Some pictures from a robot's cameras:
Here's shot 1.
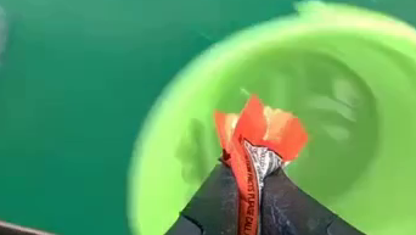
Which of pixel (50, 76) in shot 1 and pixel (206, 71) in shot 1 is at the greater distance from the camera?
Pixel (50, 76) in shot 1
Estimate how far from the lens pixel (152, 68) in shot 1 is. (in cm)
25.6 centimeters
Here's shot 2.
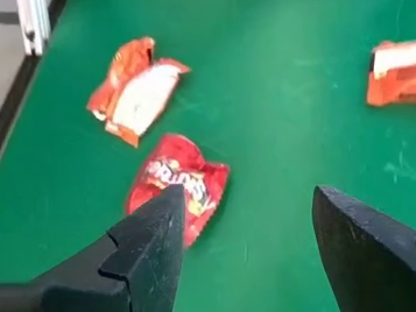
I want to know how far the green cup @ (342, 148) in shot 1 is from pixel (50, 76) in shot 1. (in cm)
19.5 centimeters
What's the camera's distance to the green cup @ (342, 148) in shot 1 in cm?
24.6 centimeters
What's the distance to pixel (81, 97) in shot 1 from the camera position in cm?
26.7 centimeters
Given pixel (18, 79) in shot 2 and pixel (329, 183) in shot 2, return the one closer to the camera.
Pixel (329, 183) in shot 2
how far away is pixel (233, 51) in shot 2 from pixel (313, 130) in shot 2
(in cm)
10.0 centimeters
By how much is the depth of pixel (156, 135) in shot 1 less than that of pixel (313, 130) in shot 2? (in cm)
11.6 centimeters
